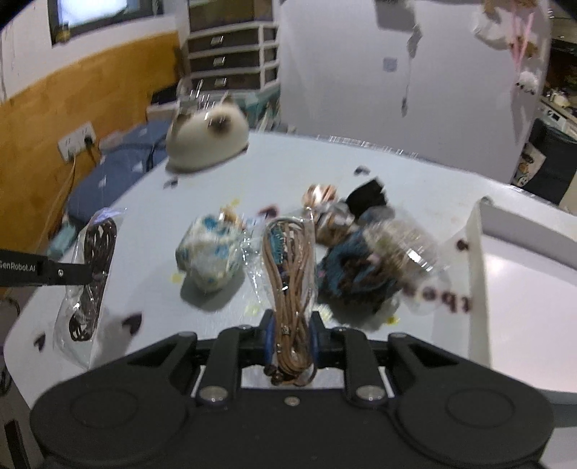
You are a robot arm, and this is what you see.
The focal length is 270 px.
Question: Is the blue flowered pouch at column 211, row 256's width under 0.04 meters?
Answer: no

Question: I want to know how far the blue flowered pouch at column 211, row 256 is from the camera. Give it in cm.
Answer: Roughly 27.4 centimeters.

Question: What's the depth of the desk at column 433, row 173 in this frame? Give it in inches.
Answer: Roughly 18.8 inches.

